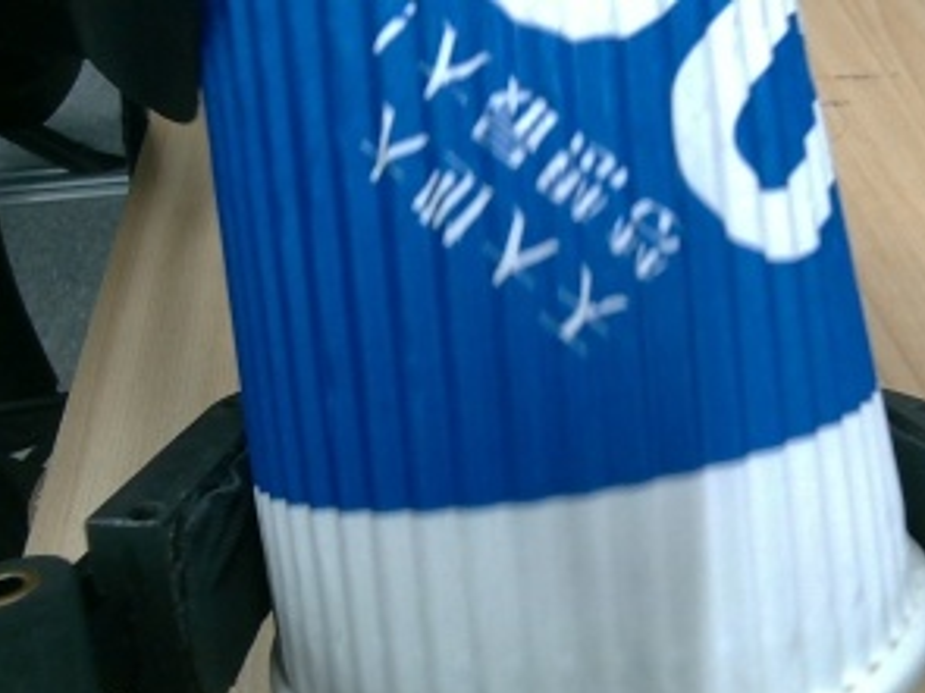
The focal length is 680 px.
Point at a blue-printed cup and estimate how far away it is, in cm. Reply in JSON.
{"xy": [597, 562], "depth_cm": 5.5}
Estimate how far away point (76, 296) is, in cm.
106.7
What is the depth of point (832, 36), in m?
0.330
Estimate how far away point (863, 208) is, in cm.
25.5
